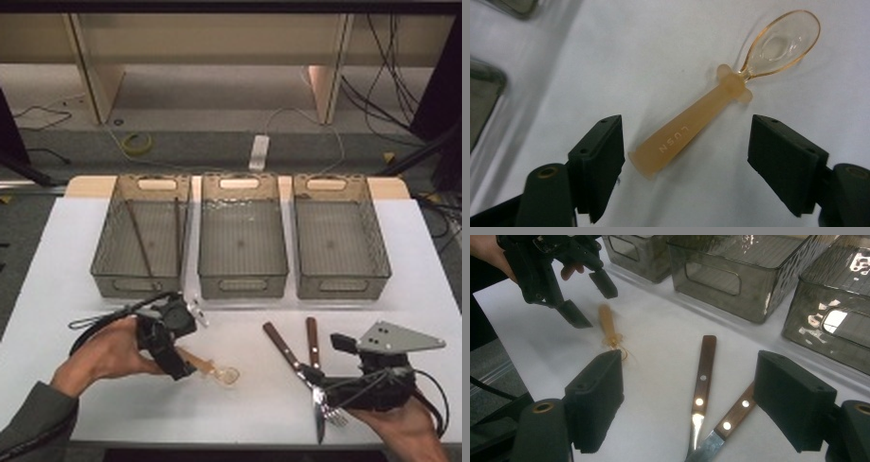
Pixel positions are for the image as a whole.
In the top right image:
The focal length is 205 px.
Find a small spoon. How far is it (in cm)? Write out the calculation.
Position in the image: (726, 93)
Edge pixels: (635, 166), (815, 16)
Span in pixels = √((815 − 635)² + (166 − 16)²) = 234 px
Real span ≈ 14.5 cm
Depth = focal length × real span ÷ span in pixels = 205 × 14.5 ÷ 234 = 12.7 cm
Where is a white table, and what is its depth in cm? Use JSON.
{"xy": [626, 57], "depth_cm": 12.9}
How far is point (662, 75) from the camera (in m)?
0.13
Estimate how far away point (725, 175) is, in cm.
12.9
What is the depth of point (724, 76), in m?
0.13
